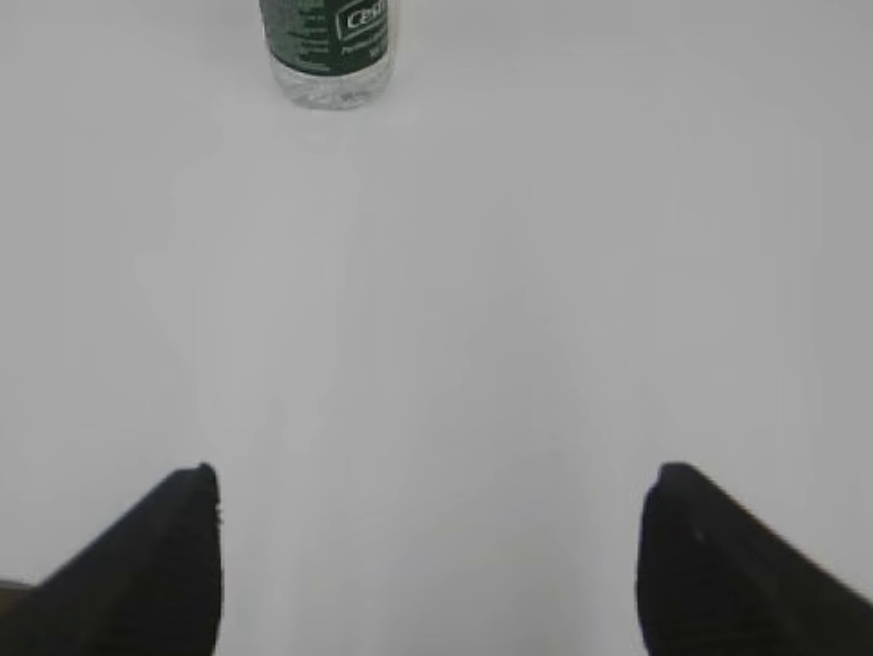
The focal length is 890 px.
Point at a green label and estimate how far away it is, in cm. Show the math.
Position in the image: (325, 24)
Opposite edges: (265, 23), (385, 11)
Size in the image = √((385 − 265)² + (23 − 11)²) = 121 px
Real size ≈ 5.3 cm
Depth = focal length × real size ÷ size in the image = 890 × 5.3 ÷ 121 = 39.0 cm
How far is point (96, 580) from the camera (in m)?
0.086
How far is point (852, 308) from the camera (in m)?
0.366
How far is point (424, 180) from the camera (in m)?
0.404
